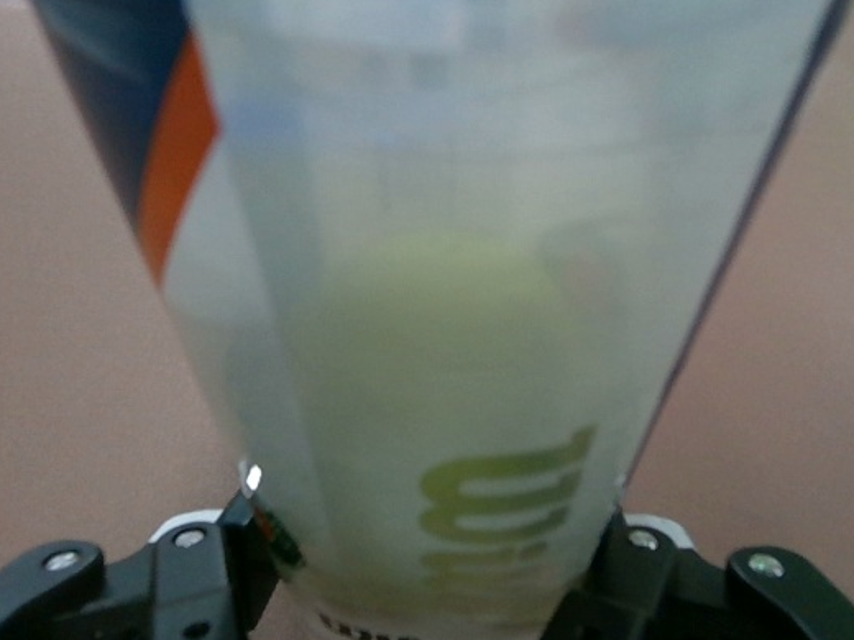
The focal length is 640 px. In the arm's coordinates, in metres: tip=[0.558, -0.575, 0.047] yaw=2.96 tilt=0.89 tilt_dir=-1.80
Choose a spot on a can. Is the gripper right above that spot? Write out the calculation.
Can: pixel (450, 219)
Going straight down, the gripper lands at: (433, 566)
Error right in the picture ~ 0.003 m
Error up in the picture ~ -0.027 m, after correcting for the viewing angle (in raw pixels, the point is above the landing spot)
Picture right, in the arm's axes = (cos(yaw), sin(yaw)) = (cos(2.96), sin(2.96)) = (-0.984, 0.181)
Picture up, in the arm's axes = (-sin(yaw), cos(yaw)) = (-0.181, -0.984)
Move = error right * picture right + error up * picture up = 0.003 * (-0.984, 0.181) + (-0.027) * (-0.181, -0.984) = (0.002, 0.027) m
Goal = tip + move = (0.558, -0.575) + (0.002, 0.027) = (0.560, -0.548) m
Distance to move = sqrt(0.002**2 + 0.027**2) = 0.027 m
Lined up (within 0.02 m)? 0.027 >= 0.02, so no
